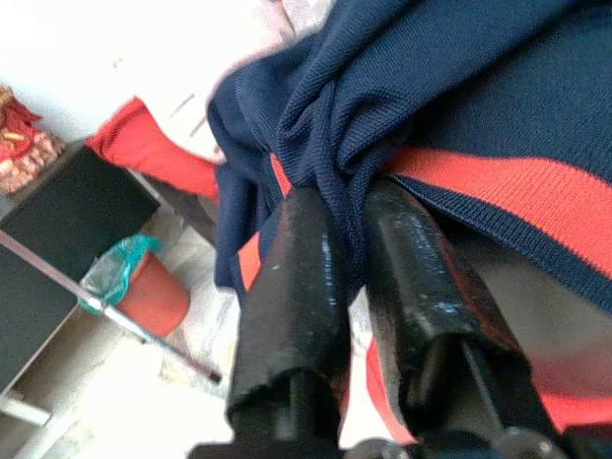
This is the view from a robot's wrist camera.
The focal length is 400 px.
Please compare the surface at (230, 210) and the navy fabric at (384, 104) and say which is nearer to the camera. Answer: Closer: the navy fabric at (384, 104)
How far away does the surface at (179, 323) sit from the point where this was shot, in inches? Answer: Roughly 43.7 inches from the viewpoint.
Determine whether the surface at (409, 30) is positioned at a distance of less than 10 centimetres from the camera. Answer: yep
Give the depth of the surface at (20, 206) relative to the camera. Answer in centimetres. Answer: 91.4 centimetres from the camera.
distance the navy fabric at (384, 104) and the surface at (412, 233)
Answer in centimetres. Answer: Just about 2.9 centimetres.
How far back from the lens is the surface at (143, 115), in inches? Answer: Looks like 30.7 inches.
